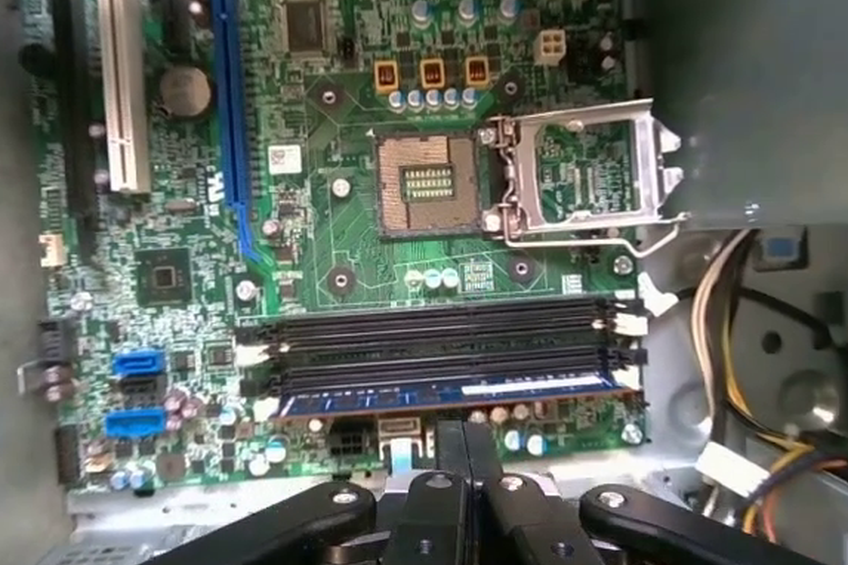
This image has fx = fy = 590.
Sorting by position in the frame with the lowest in the image listed first, which of the ram or the open processor socket comes first? the ram
If detections are sorted by top-left-origin y in ascending order, which comes first, the open processor socket or the ram? the open processor socket
